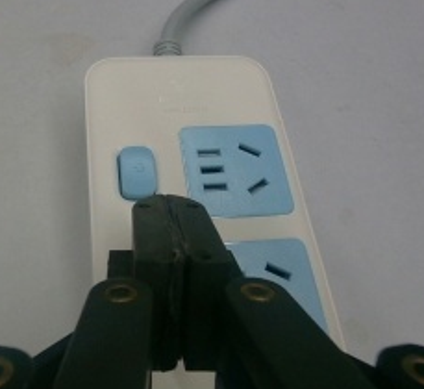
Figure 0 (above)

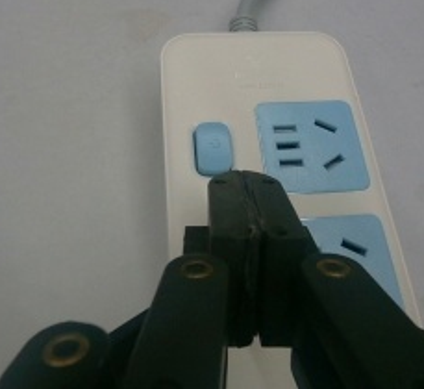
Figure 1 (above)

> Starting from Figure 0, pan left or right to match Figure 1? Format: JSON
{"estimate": "left"}
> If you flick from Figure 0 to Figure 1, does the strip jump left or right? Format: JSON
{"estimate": "right"}
